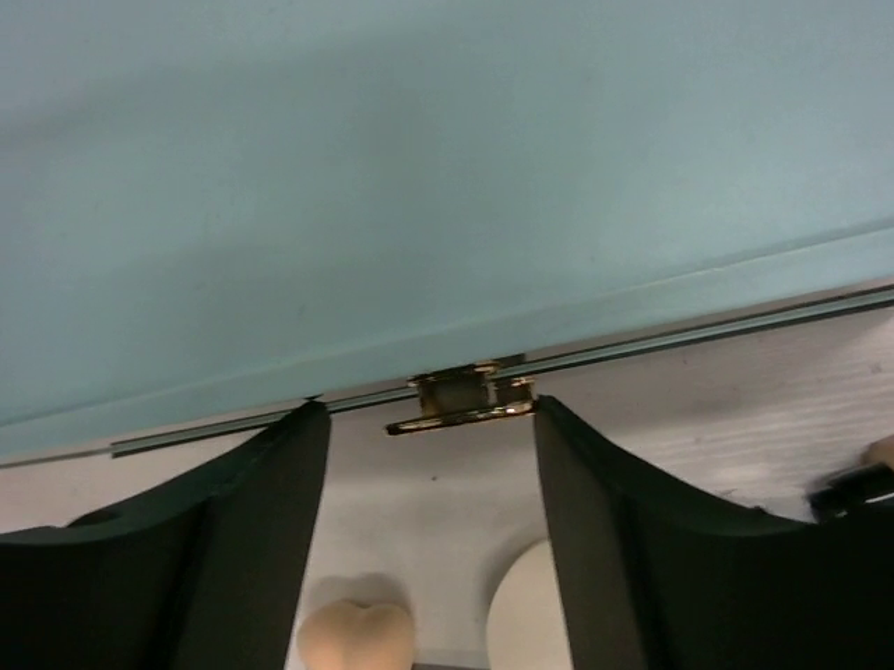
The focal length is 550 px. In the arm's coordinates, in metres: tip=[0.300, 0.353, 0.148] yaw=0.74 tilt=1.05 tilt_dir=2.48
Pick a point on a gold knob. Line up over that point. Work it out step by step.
Gold knob: pixel (461, 398)
Spot straight below the gripper: (430, 410)
Gap right in the picture ~ 0.011 m
Gap up in the picture ~ 0.002 m
Picture right, in the arm's axes = (cos(yaw), sin(yaw)) = (cos(0.74), sin(0.74)) = (0.738, 0.674)
Picture up, in the arm's axes = (-sin(yaw), cos(yaw)) = (-0.674, 0.738)
Move = gap right * picture right + gap up * picture up = 0.011 * (0.738, 0.674) + 0.002 * (-0.674, 0.738) = (0.007, 0.009) m
Target = tip + move = (0.300, 0.353) + (0.007, 0.009) = (0.307, 0.362) m
Length of the move = sqrt(0.007**2 + 0.009**2) = 0.011 m
Lined up already (within 0.02 m)? 0.011 < 0.02, so yes
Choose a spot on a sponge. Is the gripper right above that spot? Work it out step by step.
Sponge: pixel (354, 635)
Spot straight below the gripper: (430, 410)
Gap right in the picture ~ -0.068 m
Gap up in the picture ~ -0.097 m
Picture right, in the arm's axes = (cos(yaw), sin(yaw)) = (cos(0.74), sin(0.74)) = (0.738, 0.674)
Picture up, in the arm's axes = (-sin(yaw), cos(yaw)) = (-0.674, 0.738)
Move = gap right * picture right + gap up * picture up = -0.068 * (0.738, 0.674) + (-0.097) * (-0.674, 0.738) = (0.015, -0.117) m
Target = tip + move = (0.300, 0.353) + (0.015, -0.117) = (0.315, 0.236) m
Length of the move = sqrt(0.015**2 + (-0.117)**2) = 0.118 m
Lined up (within 0.02 m)? 0.118 >= 0.02, so no
